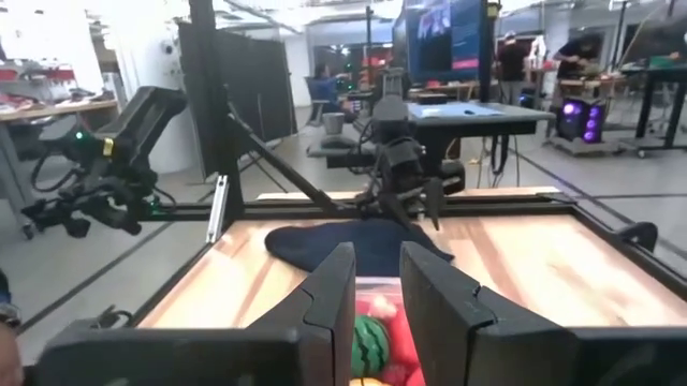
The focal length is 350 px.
[request] How far is the fingertip position from the striped green ball? (in centimeters)
[reply] 26.5
